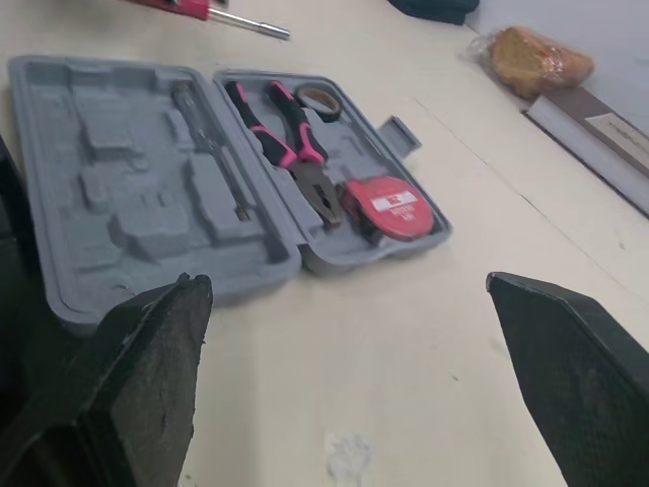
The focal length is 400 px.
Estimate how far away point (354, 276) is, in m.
0.26
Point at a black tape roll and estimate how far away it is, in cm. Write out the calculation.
Position in the image: (311, 96)
Endpoints: (299, 86), (340, 115)
Span in pixels = √((340 - 299)² + (115 - 86)²) = 50 px
Actual span ≈ 4.6 cm
Distance from the camera = focal length · actual span / span in pixels = 400 · 4.6 / 50 = 36.8 cm
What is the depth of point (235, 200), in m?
0.25
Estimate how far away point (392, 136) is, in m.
0.36
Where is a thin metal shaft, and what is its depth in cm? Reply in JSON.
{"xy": [262, 27], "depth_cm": 45.4}
